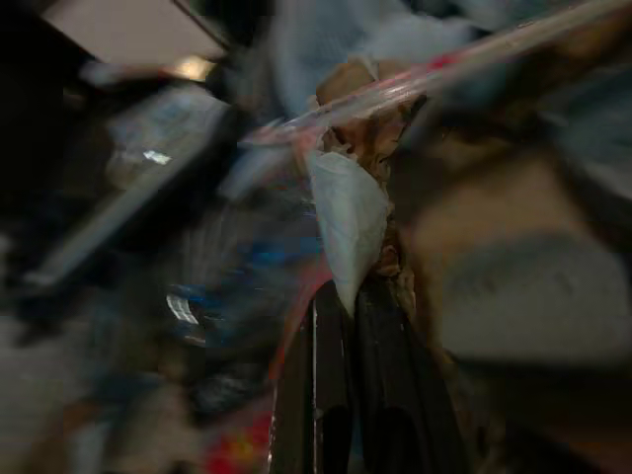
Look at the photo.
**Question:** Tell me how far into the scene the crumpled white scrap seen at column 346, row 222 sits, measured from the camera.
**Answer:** approx. 92 millimetres

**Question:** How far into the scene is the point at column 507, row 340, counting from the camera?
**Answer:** approx. 102 millimetres

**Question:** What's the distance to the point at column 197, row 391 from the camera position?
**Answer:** approx. 178 millimetres

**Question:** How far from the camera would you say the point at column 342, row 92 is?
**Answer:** approx. 121 millimetres

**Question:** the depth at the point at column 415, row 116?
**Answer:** approx. 112 millimetres

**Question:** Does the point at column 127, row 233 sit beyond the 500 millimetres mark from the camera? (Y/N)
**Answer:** N

